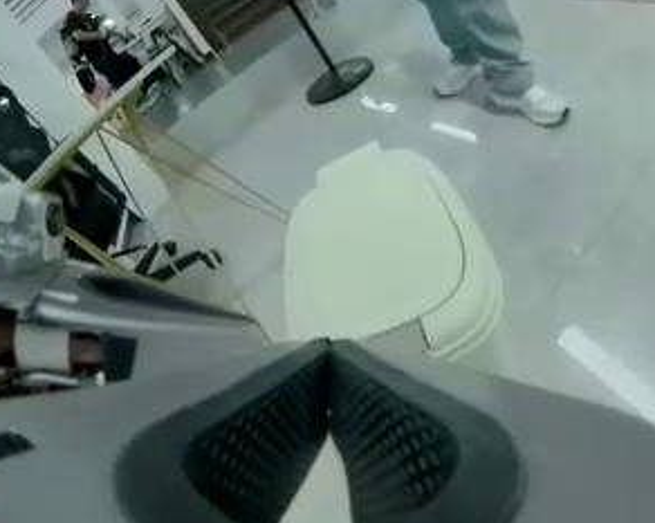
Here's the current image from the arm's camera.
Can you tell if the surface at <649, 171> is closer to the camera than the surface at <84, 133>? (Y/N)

N.

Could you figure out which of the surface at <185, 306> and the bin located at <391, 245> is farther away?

bin located at <391, 245>

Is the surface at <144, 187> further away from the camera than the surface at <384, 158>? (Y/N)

Y.

